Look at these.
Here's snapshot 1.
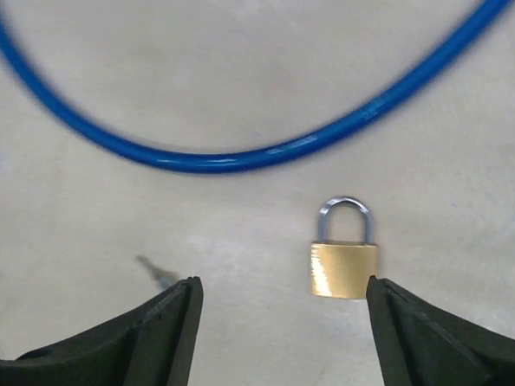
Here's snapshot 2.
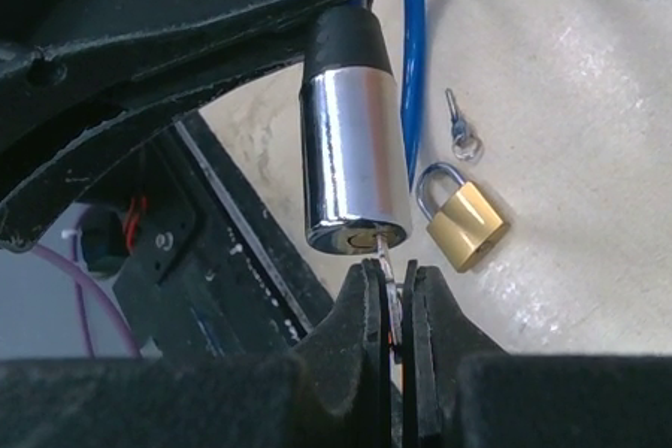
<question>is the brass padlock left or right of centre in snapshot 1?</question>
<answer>right</answer>
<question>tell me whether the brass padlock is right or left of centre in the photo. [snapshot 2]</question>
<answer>right</answer>
